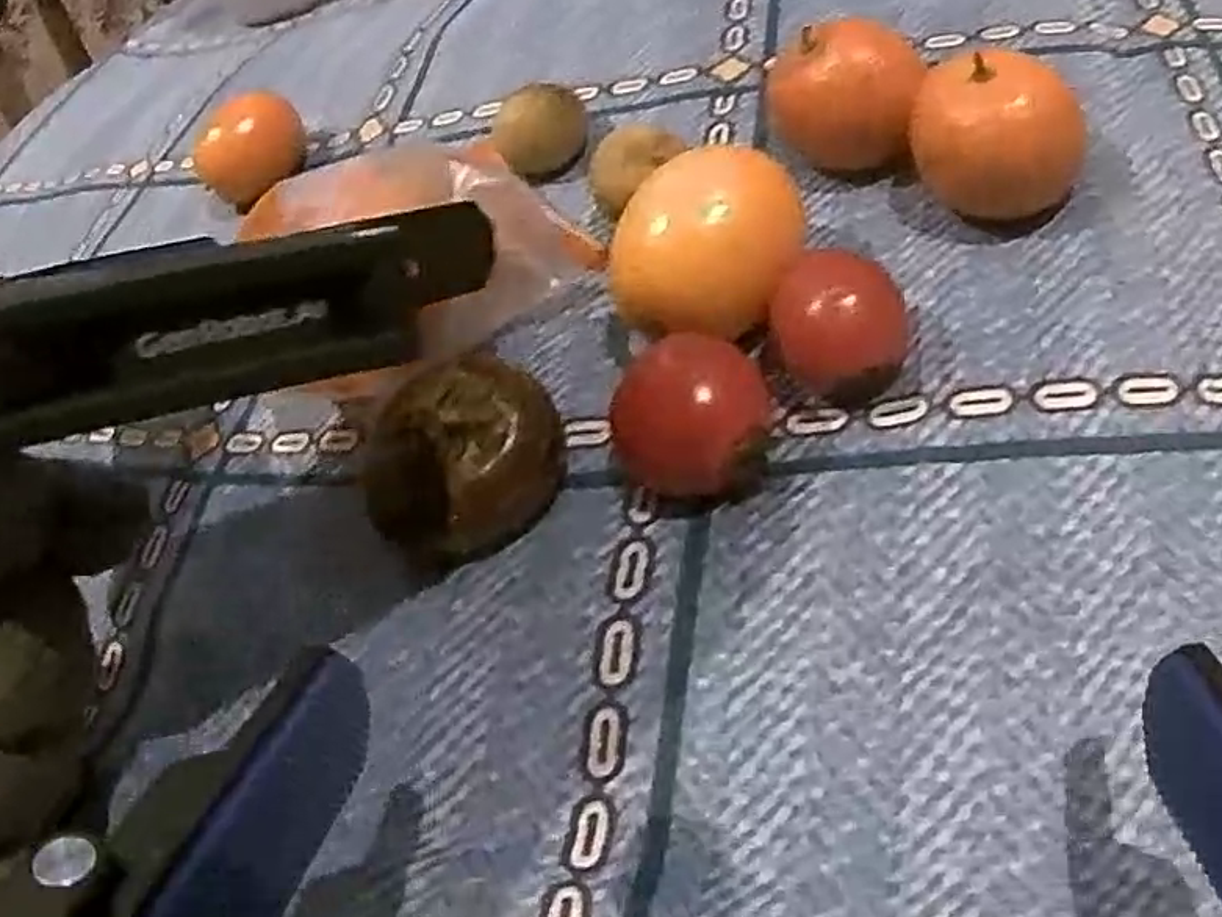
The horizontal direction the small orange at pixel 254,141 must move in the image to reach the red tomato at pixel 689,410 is right.
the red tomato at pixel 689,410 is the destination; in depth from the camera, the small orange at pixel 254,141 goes closer
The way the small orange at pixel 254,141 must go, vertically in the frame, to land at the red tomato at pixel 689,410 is down.
